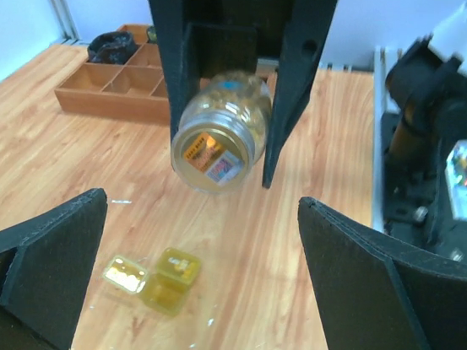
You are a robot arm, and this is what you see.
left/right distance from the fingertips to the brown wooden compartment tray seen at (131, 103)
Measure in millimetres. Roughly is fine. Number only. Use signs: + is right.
-117

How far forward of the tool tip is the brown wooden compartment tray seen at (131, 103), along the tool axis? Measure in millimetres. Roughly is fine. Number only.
310

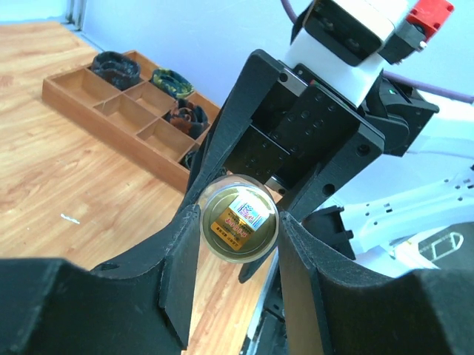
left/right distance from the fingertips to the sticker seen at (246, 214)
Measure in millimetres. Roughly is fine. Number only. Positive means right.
+3

